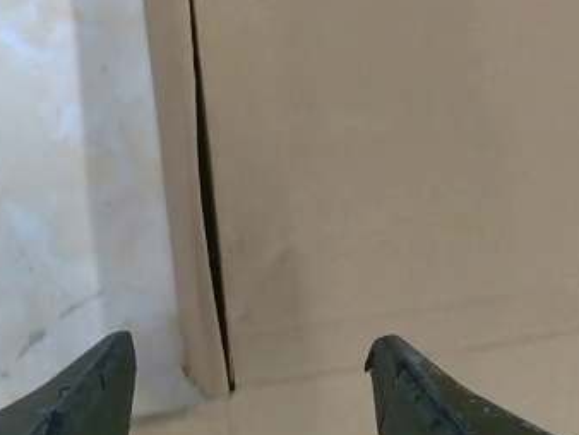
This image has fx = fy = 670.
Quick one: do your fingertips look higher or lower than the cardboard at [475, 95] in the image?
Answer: lower
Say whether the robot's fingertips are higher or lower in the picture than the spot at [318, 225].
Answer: lower
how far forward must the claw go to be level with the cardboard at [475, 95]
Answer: 11.1cm
